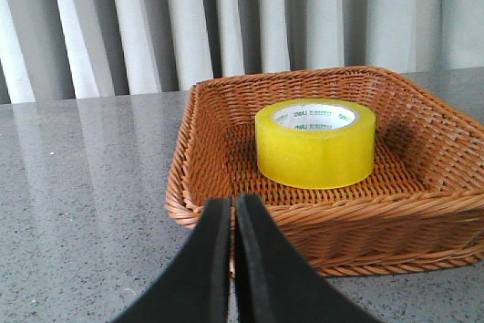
distance from the brown wicker basket at x=450, y=182 to the tape at x=314, y=141 ... 0.112 meters
the brown wicker basket z-depth ... 0.362 meters
lens-to-tape distance ... 0.376 meters
